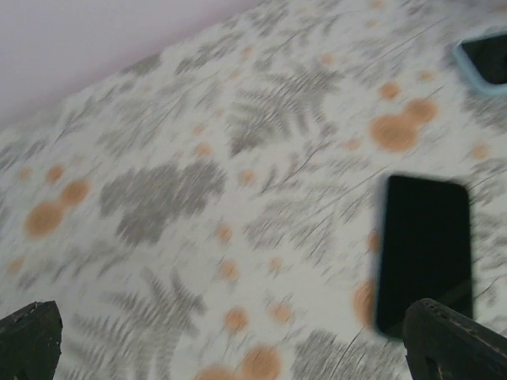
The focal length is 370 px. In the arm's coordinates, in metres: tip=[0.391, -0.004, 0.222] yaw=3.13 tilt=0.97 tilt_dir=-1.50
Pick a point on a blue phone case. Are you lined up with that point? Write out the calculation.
Blue phone case: at (489, 89)
Going straight down, the gripper lands at: (267, 373)
Gap right in the picture ≈ 0.237 m
Gap up in the picture ≈ 0.251 m
Picture right, in the arm's axes = (cos(yaw), sin(yaw)) = (cos(3.13), sin(3.13)) = (-1.000, 0.012)
Picture up, in the arm's axes = (-sin(yaw), cos(yaw)) = (-0.012, -1.000)
Move = gap right × picture right + gap up × picture up = 0.237 × (-1.000, 0.012) + 0.251 × (-0.012, -1.000) = (-0.240, -0.248) m
Target = tip + move = (0.391, -0.004) + (-0.240, -0.248) = (0.151, -0.252) m
Distance to move = √((-0.240)² + (-0.248)²) = 0.345 m
Lined up (within 0.02 m)? 0.345 ≥ 0.02, so no
